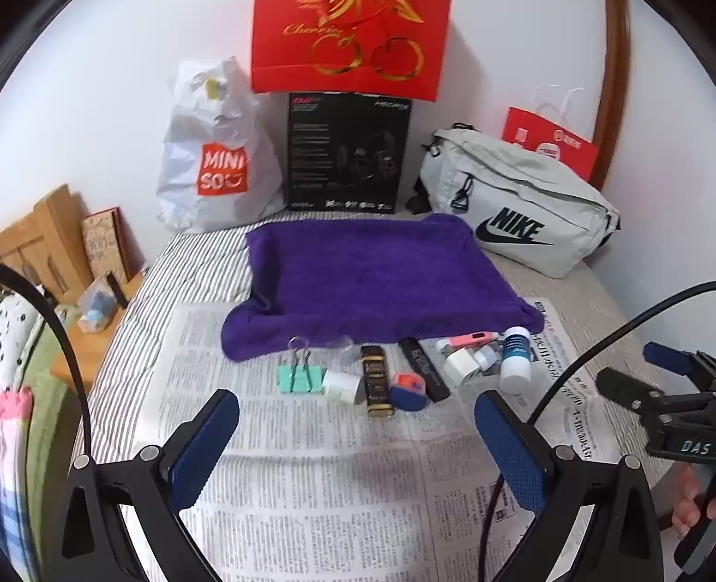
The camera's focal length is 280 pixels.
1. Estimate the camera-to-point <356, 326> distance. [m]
~0.291 meters
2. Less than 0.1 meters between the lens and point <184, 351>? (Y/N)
N
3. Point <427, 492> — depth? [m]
~0.185 meters
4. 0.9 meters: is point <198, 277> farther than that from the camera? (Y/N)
N
